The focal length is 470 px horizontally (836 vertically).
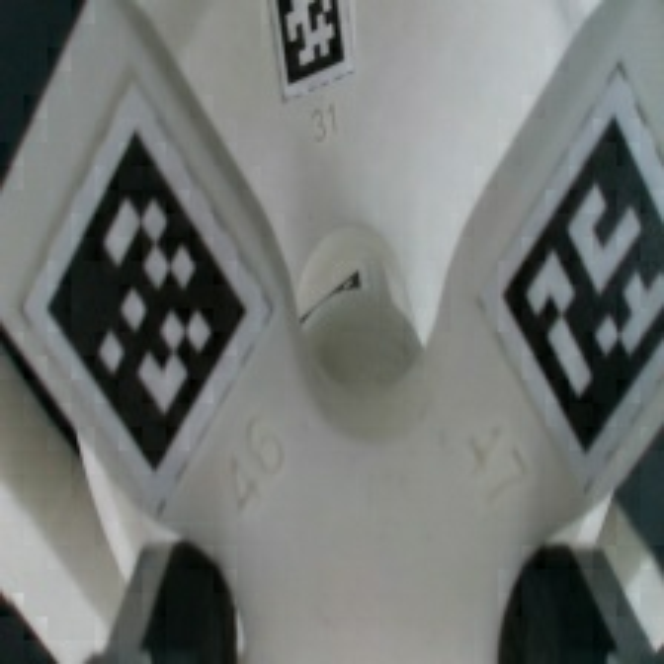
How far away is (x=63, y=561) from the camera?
0.550ft

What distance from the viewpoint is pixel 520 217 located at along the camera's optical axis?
52mm

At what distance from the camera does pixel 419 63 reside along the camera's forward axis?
165mm

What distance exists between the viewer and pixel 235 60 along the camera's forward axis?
6.52 inches

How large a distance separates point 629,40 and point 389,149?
0.376 feet

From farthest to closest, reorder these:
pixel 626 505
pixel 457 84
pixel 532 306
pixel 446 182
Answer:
pixel 626 505
pixel 457 84
pixel 446 182
pixel 532 306

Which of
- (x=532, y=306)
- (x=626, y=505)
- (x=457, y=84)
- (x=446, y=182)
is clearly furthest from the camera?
(x=626, y=505)

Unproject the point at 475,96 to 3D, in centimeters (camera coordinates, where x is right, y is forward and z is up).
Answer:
(4.6, 15.5, 4.3)

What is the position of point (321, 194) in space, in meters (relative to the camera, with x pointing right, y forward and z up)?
(-0.005, 0.165, 0.026)

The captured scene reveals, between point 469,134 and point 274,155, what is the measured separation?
69mm

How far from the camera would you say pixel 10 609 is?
0.202 meters

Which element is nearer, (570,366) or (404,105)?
(570,366)

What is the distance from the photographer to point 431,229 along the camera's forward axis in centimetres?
14.2

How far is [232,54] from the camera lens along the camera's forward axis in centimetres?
16.5

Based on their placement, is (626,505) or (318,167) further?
(626,505)

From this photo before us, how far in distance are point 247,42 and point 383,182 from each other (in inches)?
2.23

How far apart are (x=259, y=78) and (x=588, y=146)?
13.4 centimetres

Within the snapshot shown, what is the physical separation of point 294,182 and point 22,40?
3.99 inches

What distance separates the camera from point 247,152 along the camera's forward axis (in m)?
0.171

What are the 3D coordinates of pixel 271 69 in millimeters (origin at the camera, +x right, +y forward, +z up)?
(-23, 166, 51)

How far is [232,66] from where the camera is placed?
0.166m

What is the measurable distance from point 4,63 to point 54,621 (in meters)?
0.115
